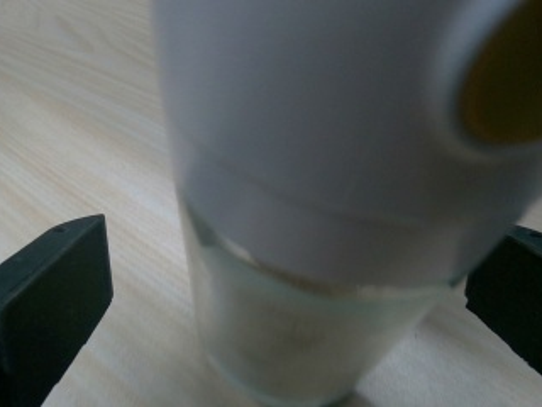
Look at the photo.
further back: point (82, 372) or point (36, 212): Point (36, 212).
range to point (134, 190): 15.7 centimeters.
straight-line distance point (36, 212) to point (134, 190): 3.9 centimeters.
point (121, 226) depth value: 14.4 centimeters.
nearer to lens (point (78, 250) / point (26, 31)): Point (78, 250).
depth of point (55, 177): 15.7 centimeters.
